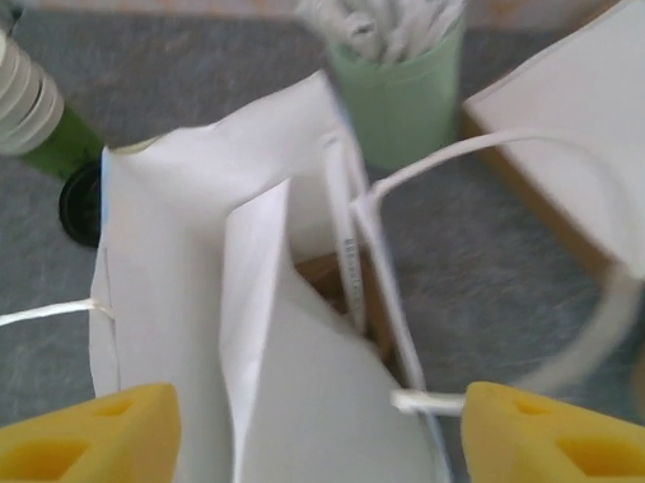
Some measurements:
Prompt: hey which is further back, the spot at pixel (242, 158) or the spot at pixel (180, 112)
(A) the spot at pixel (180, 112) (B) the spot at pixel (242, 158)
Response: A

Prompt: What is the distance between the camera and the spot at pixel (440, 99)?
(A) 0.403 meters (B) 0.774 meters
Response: A

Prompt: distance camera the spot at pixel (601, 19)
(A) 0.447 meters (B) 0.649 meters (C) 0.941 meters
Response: A

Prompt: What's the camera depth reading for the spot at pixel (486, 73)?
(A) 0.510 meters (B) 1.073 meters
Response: A

